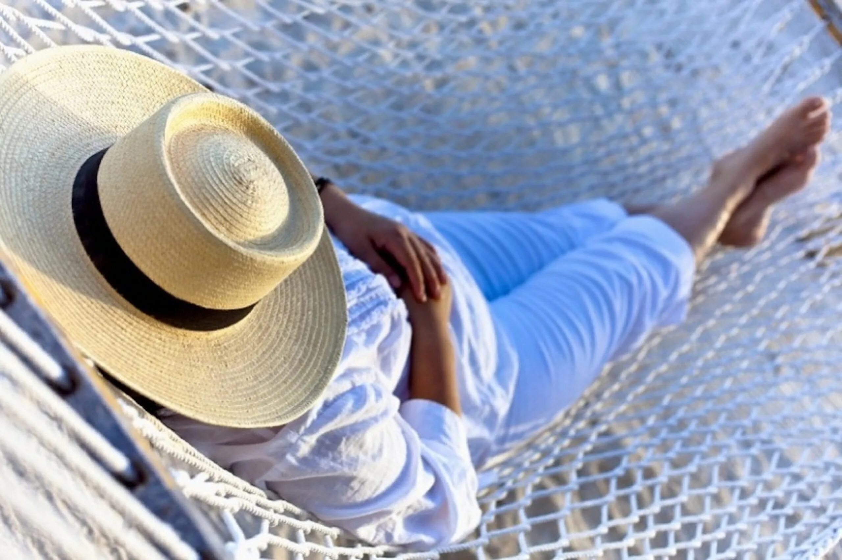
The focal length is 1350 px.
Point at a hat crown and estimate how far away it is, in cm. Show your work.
Location: (210, 201)
Edge pixels: (122, 137), (297, 267)
Size in pixels = √((297 − 122)² + (267 − 137)²) = 218 px
Physical size ≈ 18.0 cm
Depth = focal length × physical size / size in pixels = 1350 × 18.0 / 218 = 111.5 cm
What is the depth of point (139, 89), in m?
1.220
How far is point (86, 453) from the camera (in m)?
0.986
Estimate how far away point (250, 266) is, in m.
1.114
